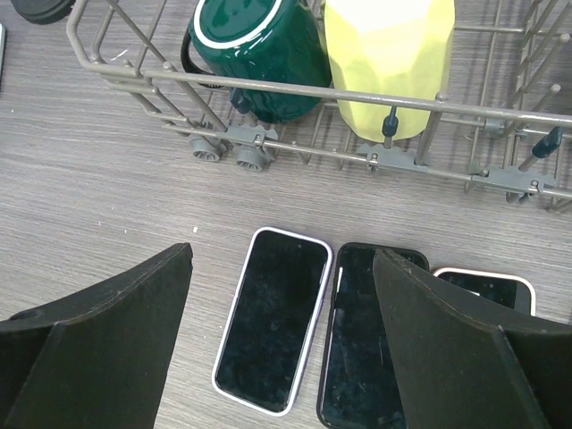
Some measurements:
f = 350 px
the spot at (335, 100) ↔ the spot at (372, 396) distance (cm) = 25.6
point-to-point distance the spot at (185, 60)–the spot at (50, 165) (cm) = 23.5
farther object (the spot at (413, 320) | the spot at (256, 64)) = spot at (256, 64)
